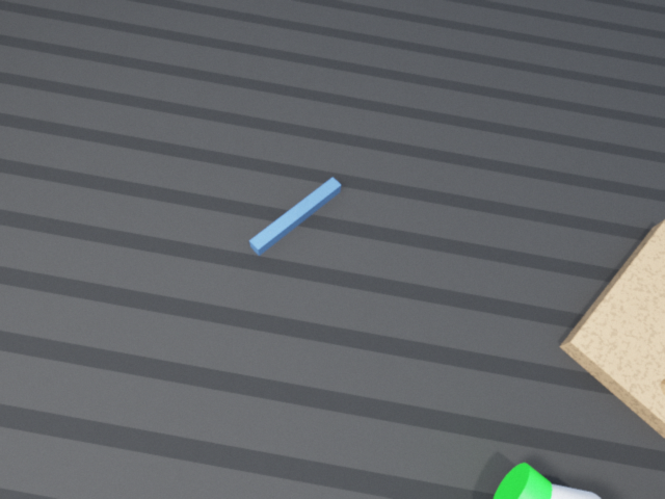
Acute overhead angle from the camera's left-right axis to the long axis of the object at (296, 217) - 44 degrees
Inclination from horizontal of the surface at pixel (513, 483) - 90 degrees
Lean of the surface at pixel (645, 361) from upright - 90 degrees
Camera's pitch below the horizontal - 64 degrees
